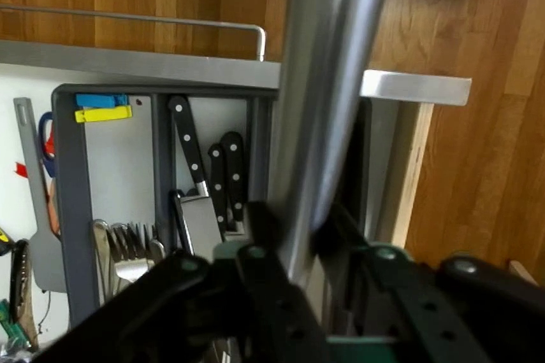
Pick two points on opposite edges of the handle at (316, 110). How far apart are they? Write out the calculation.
True size ≈ 2.3 cm
Endpoints: (277, 101), (354, 120)
Apparent size = √((354 - 277)² + (120 - 101)²) = 79 px
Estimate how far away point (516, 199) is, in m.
1.138
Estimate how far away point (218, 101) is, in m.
0.513
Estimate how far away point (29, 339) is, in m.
0.679
